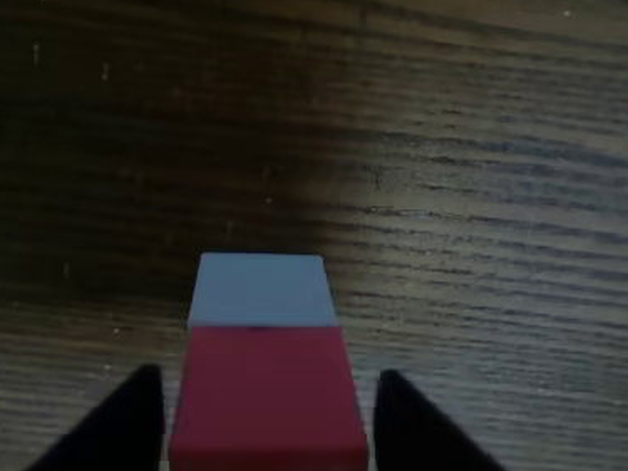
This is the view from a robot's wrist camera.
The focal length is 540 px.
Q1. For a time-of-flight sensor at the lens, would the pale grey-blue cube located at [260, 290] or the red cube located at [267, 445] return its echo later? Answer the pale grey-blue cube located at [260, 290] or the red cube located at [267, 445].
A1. The pale grey-blue cube.

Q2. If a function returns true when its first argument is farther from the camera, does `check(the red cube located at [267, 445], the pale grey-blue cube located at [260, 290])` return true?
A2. No.

